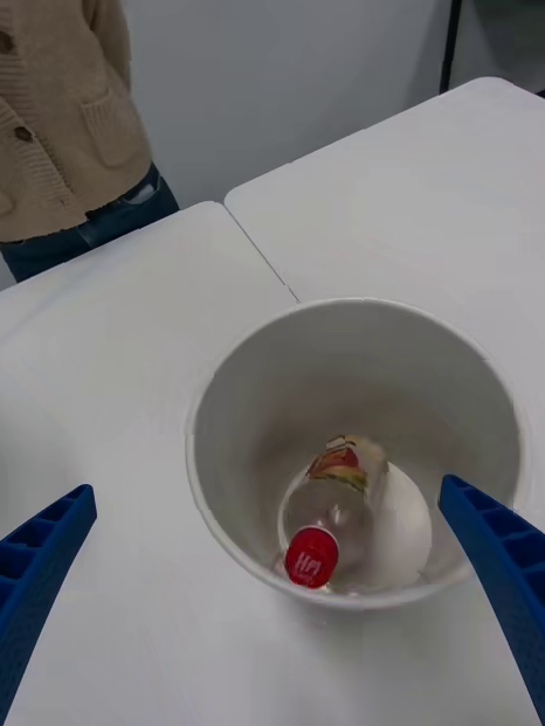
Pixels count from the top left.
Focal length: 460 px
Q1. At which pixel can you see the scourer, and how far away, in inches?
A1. I can't spot any scourer.

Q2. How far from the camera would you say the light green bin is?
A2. I can't find the light green bin in this picture.

Q3. Where in the image can you see the plastic bottle?
A3. (335,513)

